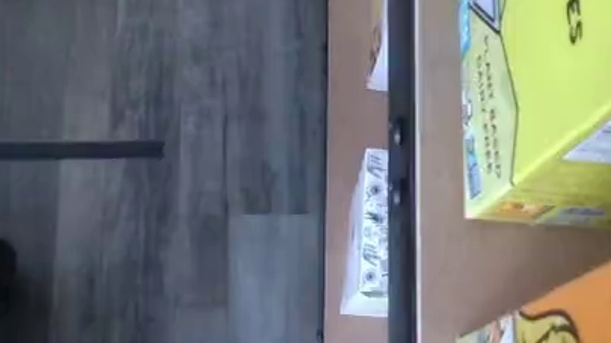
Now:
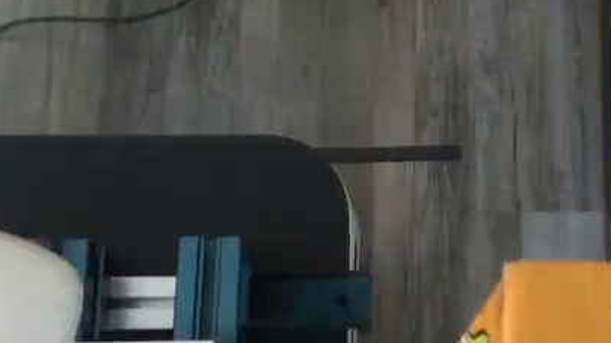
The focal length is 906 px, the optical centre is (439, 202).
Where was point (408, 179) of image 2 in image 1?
[99, 177]
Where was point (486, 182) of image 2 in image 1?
[191, 181]
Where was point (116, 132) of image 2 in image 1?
out of view
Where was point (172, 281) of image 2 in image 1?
out of view
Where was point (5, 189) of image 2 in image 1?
out of view
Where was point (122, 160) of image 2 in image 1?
out of view
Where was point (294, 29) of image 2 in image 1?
out of view
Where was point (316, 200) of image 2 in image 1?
out of view
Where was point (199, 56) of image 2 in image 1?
out of view
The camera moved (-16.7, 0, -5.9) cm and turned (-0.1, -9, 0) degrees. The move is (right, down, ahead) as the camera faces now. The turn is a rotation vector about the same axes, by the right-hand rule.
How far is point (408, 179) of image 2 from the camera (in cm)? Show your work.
Match in image 1: (99, 177)
Lens distortion: small
With the camera's turn undone = (99, 177) rotated by (0.1, 9, 0) degrees = (254, 177)
Parallax in x = 254 - 408 = -154 px
Pixels from centre = 254 - 439 = -185 px
Depth = (focal length · move right - pixels from centre · move ahead) / parallax = (906 · (-16.7) - (-185) · (-5.9)) / (-154) = (-15130.2 - 1091.5) / (-154) = -16221.7 / (-154) = 105.3 cm
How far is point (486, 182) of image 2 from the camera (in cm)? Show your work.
Match in image 1: (191, 181)
Lens distortion: small
With the camera's turn undone = (191, 181) rotated by (0.1, 9, 0) degrees = (339, 180)
Parallax in x = 339 - 486 = -147 px
Pixels from centre = 339 - 439 = -100 px
Depth = (focal length · move right - pixels from centre · move ahead) / parallax = (906 · (-16.7) - (-100) · (-5.9)) / (-147) = (-15130.2 - 590) / (-147) = -15720.2 / (-147) = 106.9 cm
